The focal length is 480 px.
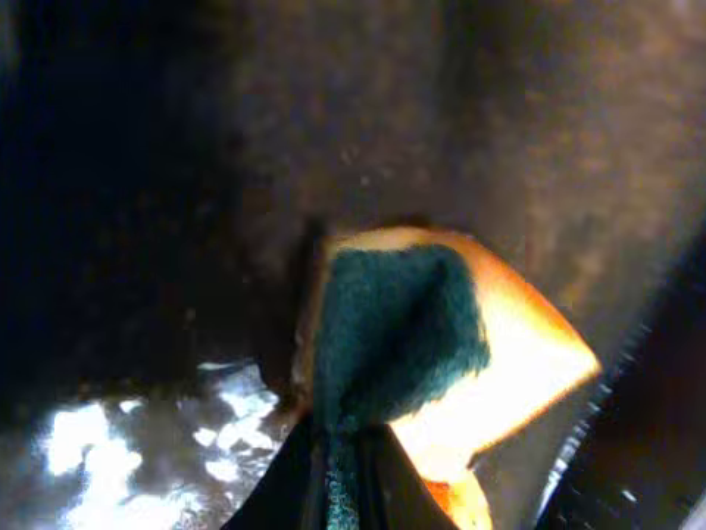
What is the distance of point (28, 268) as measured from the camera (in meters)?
0.069

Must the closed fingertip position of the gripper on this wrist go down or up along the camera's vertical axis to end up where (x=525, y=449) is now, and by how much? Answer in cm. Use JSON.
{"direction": "down", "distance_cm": 2.5}

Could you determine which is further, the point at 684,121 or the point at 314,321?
the point at 684,121

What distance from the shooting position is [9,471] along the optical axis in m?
0.080

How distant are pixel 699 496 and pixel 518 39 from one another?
0.449ft

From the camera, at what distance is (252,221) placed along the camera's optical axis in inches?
3.22

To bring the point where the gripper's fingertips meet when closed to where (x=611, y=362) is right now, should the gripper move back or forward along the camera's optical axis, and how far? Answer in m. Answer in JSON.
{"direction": "forward", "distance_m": 0.059}

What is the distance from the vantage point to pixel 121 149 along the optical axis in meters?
0.069

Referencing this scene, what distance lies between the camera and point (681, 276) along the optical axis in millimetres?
149

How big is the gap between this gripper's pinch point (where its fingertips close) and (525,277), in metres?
0.061

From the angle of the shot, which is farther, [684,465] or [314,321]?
[684,465]

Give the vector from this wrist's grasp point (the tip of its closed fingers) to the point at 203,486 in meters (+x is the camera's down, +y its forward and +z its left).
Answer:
(0.013, 0.005, 0.028)

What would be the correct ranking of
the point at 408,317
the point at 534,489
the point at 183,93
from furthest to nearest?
the point at 534,489
the point at 408,317
the point at 183,93

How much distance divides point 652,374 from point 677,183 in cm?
6.0

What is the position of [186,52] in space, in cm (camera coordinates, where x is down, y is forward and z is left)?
(-3.0, 6.7, 2.4)

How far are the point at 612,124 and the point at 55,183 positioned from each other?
0.115m

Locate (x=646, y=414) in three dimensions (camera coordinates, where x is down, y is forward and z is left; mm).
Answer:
(47, 151, -92)

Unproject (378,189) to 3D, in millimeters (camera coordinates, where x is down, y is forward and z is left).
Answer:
(-14, 90, -5)

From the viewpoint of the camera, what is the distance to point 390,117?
0.085 meters

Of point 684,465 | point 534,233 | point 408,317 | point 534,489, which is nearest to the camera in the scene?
point 408,317

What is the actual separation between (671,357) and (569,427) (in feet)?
0.125

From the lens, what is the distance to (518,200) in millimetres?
108

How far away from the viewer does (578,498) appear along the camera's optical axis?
6.39 inches

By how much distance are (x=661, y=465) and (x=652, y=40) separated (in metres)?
0.121

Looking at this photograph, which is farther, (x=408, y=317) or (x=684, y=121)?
(x=684, y=121)

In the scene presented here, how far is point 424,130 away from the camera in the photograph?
0.090m
